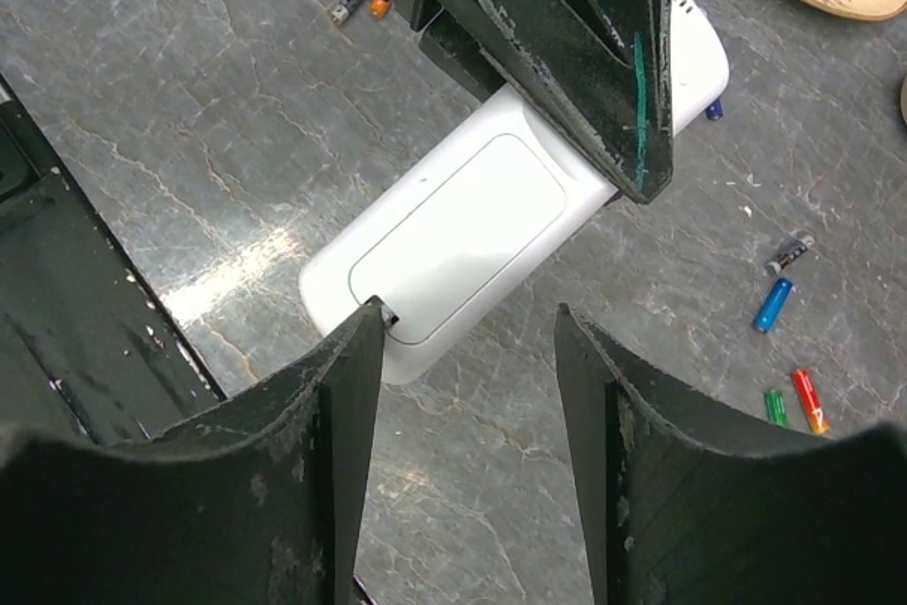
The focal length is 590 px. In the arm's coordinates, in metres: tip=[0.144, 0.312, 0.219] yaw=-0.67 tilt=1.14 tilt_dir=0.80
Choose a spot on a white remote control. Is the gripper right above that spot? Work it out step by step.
White remote control: at (476, 223)
Going straight down, the gripper lands at: (458, 324)
Offset right in the picture ≈ 0.002 m
Offset up in the picture ≈ 0.026 m
Picture right, in the arm's axes = (cos(yaw), sin(yaw)) = (cos(-0.67), sin(-0.67)) = (0.784, -0.621)
Picture up, in the arm's axes = (-sin(yaw), cos(yaw)) = (0.621, 0.784)
Move = offset right × picture right + offset up × picture up = 0.002 × (0.784, -0.621) + 0.026 × (0.621, 0.784) = (0.018, 0.019) m
New position = tip + move = (0.144, 0.312) + (0.018, 0.019) = (0.162, 0.331) m
Distance to move = √(0.018² + 0.019²) = 0.026 m
Lined up (within 0.02 m)? 0.026 ≥ 0.02, so no
